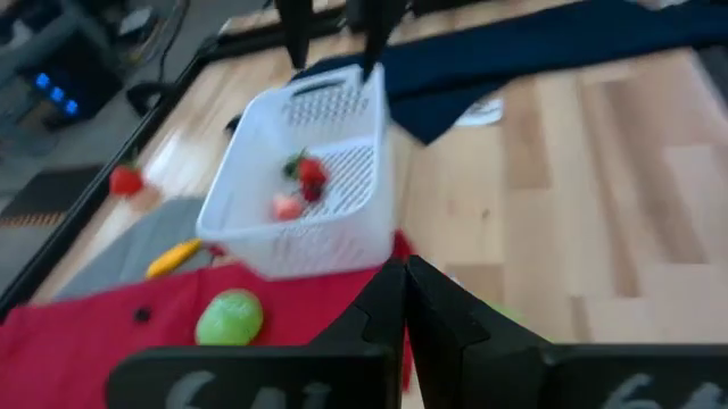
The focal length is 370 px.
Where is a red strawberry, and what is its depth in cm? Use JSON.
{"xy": [125, 180], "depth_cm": 49.4}
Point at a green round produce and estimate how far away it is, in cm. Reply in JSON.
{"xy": [231, 319], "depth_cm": 28.4}
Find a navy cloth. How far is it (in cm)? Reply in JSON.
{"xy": [446, 68], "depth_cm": 44.5}
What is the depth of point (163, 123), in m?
0.620
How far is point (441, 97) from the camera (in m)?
0.429
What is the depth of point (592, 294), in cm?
25.2
